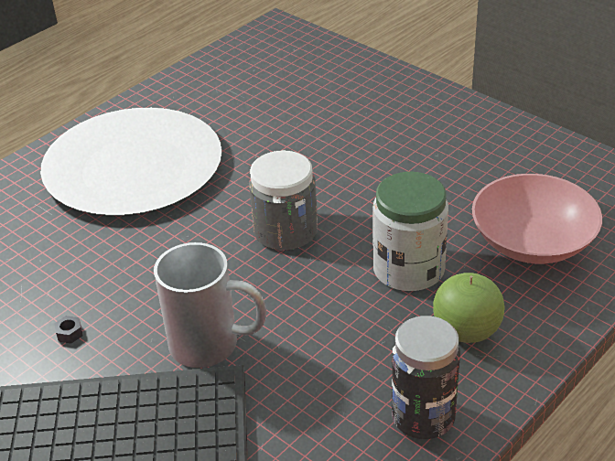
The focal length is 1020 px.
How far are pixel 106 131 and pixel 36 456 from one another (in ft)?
1.740

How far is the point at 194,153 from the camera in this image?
131.6cm

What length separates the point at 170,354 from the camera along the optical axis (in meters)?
1.064

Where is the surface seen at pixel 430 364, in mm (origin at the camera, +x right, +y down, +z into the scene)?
(108, 118, 894)

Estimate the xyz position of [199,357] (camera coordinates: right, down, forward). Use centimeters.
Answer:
(-10.9, 12.8, 103.8)

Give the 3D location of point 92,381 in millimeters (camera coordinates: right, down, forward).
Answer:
(-212, 150, 1018)

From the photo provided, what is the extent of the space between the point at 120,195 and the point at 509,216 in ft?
1.552

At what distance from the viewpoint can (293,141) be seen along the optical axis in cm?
134.3

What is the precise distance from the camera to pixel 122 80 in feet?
9.374

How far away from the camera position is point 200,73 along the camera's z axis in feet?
4.853

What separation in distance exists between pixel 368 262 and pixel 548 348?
228 millimetres

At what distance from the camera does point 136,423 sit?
3.213 ft

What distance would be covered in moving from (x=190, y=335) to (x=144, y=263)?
0.600 ft

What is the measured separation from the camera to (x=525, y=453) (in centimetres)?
183.5

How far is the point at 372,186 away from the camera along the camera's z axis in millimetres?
1263

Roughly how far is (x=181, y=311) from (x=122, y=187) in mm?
326

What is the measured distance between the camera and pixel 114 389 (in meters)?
1.009

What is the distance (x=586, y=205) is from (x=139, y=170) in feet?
1.810
